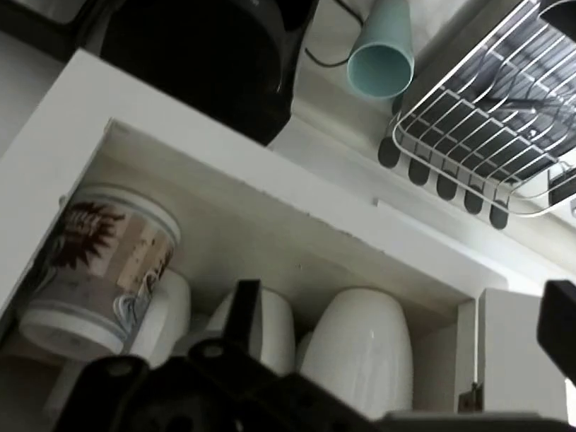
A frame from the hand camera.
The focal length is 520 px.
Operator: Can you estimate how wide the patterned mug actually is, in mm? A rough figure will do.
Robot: 84 mm
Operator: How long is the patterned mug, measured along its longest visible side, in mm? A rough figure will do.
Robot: 125 mm
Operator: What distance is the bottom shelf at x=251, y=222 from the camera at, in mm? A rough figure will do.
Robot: 383 mm
